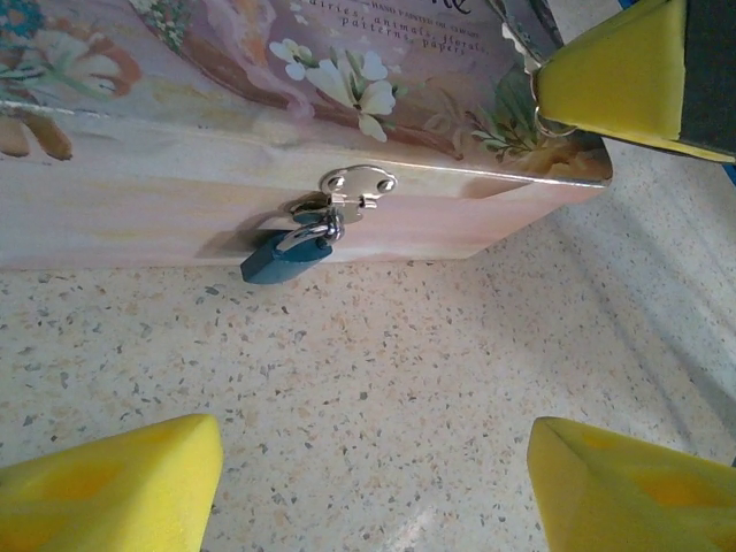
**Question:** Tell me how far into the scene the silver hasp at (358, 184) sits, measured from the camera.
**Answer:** About 0.123 m from the camera.

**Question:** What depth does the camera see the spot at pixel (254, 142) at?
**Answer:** 0.100 m or so.

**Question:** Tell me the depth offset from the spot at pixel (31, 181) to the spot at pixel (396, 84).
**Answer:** Something like 0.036 m.

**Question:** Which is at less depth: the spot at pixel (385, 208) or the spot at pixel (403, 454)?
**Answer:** It's the spot at pixel (385, 208).

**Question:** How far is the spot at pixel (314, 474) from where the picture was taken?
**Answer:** 0.166 m from the camera.

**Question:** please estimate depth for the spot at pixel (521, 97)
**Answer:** 0.165 m, roughly.

